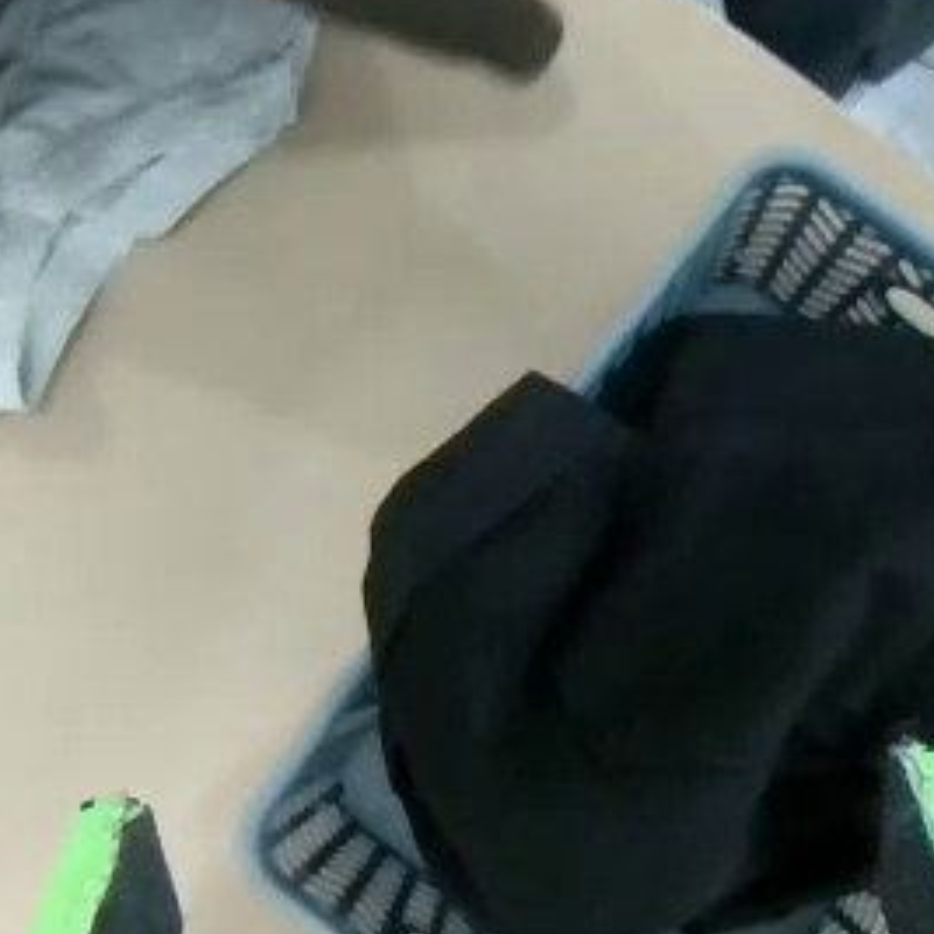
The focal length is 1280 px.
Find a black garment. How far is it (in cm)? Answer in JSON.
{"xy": [666, 599], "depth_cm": 35.7}
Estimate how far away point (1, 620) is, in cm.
50.5
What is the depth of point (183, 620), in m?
0.509
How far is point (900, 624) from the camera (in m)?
0.350
